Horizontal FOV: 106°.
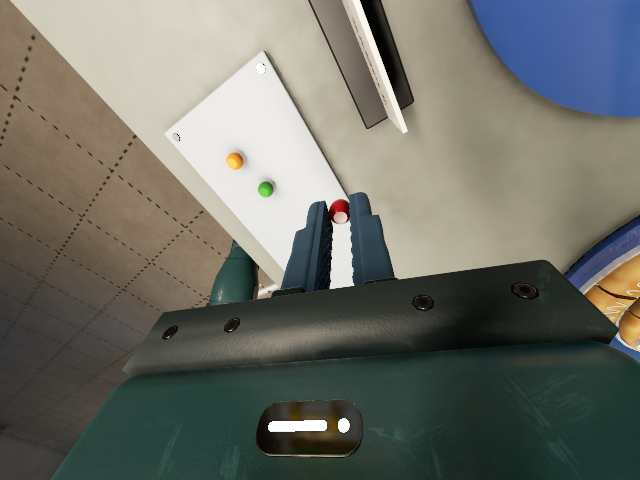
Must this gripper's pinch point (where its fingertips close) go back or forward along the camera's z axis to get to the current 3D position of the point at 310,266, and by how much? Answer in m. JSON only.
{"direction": "back", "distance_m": 0.051}

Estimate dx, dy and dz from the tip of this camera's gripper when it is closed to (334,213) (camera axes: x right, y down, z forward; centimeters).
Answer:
(-0.4, 0.2, -0.8)

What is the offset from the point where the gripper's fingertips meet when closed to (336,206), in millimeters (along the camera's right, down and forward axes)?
(-3, -2, -8)

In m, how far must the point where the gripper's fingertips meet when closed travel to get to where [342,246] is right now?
0.115

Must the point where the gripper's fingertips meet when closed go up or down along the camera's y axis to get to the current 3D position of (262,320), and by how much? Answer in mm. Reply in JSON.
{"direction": "down", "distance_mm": 40}

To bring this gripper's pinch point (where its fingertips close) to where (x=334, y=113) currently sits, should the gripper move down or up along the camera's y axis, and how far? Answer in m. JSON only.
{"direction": "up", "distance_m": 0.084}

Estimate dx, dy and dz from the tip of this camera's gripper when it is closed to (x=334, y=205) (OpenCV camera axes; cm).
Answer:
(-0.4, -0.3, -0.6)

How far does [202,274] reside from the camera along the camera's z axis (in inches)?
61.07

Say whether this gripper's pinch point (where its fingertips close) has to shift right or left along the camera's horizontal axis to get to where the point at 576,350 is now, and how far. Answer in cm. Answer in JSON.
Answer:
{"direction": "right", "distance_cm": 3.0}

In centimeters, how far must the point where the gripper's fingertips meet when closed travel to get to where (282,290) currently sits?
7.8

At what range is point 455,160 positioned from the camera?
0.690ft

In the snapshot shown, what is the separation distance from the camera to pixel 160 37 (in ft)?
0.577

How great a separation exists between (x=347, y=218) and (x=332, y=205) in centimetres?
1.2

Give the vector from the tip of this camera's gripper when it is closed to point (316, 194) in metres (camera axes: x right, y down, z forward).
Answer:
(-0.016, -0.025, 0.078)

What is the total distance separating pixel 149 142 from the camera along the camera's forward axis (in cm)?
22.1

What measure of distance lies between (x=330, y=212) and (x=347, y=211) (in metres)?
0.010

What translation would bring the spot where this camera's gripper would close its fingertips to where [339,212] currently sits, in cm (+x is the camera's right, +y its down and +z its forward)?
(-0.1, 0.2, -0.9)

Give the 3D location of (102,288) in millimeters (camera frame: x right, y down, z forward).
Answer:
(-1526, 340, 1706)

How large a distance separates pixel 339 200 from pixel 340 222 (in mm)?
13

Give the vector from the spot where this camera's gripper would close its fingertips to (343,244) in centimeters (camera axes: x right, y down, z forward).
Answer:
(1.2, 2.3, 11.0)
